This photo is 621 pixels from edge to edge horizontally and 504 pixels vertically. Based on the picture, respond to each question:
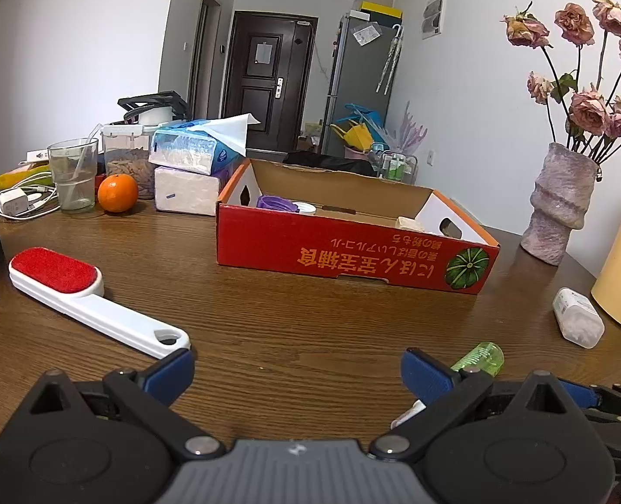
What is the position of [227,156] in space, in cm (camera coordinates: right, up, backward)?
(-12.0, 14.2, -45.2)

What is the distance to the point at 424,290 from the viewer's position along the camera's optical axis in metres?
0.374

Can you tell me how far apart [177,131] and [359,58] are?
2841 millimetres

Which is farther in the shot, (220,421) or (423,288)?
(423,288)

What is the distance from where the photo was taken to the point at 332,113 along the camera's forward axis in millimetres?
2850

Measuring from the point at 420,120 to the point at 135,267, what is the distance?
2.227 metres

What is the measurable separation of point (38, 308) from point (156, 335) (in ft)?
0.478

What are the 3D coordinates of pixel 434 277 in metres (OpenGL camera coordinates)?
(0.147, -0.029, -0.367)

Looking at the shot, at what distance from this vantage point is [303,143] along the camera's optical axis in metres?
4.374

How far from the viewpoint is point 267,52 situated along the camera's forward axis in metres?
4.034

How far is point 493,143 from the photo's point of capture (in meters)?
1.210

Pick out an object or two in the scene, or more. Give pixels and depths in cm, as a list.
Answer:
- white lint brush [92,301]: 22.6 cm
- orange [118,192]: 41.0 cm

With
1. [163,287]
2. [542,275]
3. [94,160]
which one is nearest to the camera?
[163,287]

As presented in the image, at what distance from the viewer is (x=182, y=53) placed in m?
2.559

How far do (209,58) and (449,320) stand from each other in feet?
13.700

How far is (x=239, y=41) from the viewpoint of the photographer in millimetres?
3918

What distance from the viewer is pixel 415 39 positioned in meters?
2.165
